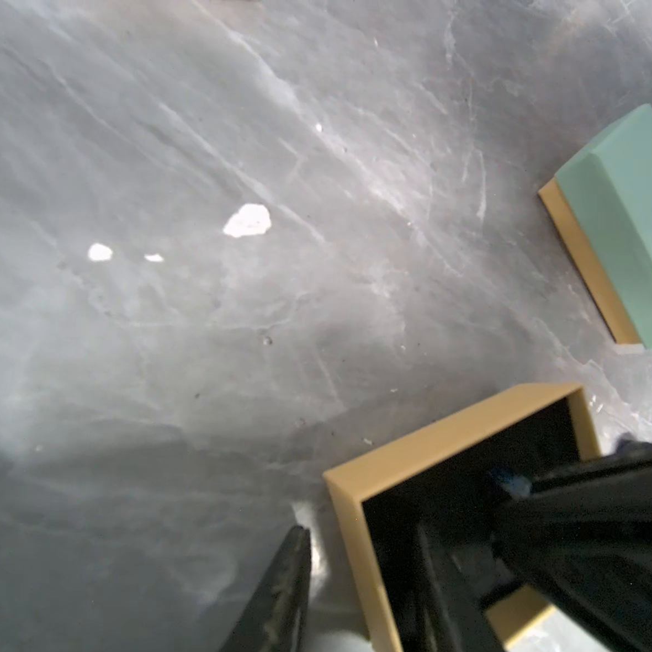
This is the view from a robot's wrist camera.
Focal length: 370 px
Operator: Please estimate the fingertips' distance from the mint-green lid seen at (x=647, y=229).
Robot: The straight-line distance between the gripper tips and the mint-green lid seen at (x=647, y=229) is 14.3 centimetres.
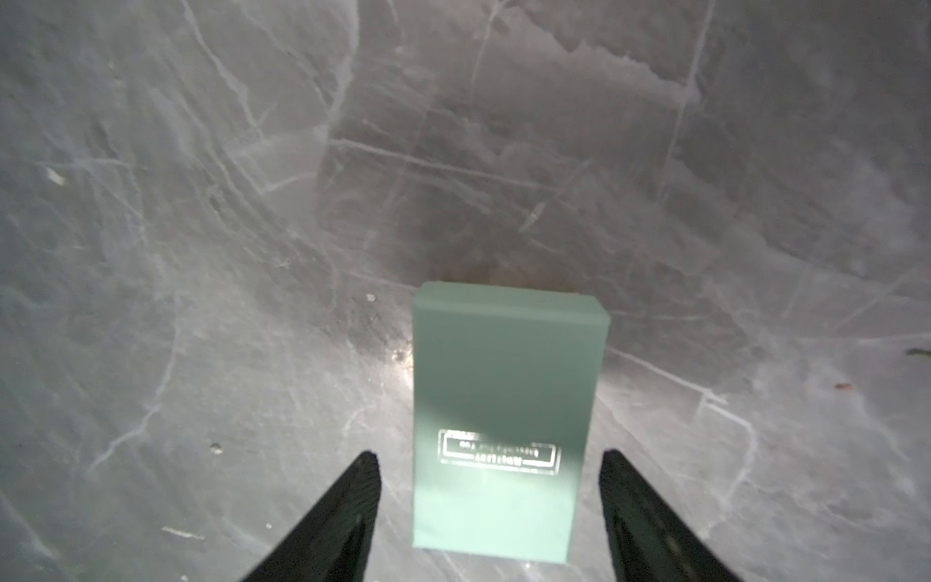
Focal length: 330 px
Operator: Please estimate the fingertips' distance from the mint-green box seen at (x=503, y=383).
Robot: The straight-line distance between the gripper tips and the mint-green box seen at (x=503, y=383) is 2.7 centimetres.
